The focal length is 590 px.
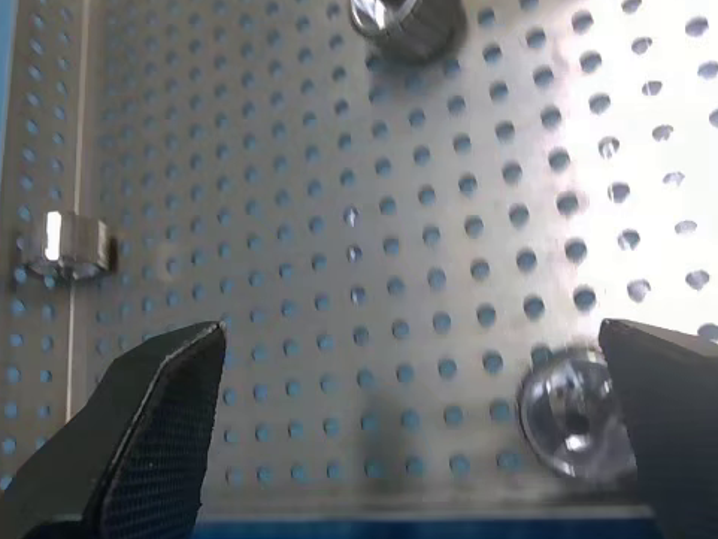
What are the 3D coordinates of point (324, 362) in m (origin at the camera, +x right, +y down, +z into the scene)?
(-0.013, 0.034, 0.213)

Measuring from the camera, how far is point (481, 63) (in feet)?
0.67

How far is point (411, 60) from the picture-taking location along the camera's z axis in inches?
8.52

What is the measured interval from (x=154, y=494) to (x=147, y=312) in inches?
8.13

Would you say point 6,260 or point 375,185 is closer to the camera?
point 375,185

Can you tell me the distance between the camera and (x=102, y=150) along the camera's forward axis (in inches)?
11.87

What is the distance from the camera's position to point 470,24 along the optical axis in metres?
0.21

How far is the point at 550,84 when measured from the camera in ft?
0.63

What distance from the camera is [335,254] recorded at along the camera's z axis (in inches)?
8.64

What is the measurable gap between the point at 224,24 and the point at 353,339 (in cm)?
16.6

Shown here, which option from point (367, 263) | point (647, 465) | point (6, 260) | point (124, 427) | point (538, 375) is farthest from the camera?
point (6, 260)

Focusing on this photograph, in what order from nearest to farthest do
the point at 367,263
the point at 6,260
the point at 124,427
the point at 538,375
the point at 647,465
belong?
the point at 124,427
the point at 647,465
the point at 538,375
the point at 367,263
the point at 6,260

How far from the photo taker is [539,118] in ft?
0.63

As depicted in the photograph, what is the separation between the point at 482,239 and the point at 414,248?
0.03 meters

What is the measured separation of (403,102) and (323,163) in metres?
0.04

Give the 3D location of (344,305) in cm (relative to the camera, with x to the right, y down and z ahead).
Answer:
(-0.5, 1.3, 21.4)

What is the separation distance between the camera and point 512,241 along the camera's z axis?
0.19m

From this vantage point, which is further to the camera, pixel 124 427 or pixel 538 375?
pixel 538 375

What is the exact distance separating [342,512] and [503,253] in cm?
10.2

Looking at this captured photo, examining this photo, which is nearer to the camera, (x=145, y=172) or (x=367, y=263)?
(x=367, y=263)

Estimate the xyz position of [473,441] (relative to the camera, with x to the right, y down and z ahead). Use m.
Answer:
(0.036, 0.054, 0.180)

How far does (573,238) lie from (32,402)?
9.75 inches

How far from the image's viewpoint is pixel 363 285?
21.1 centimetres
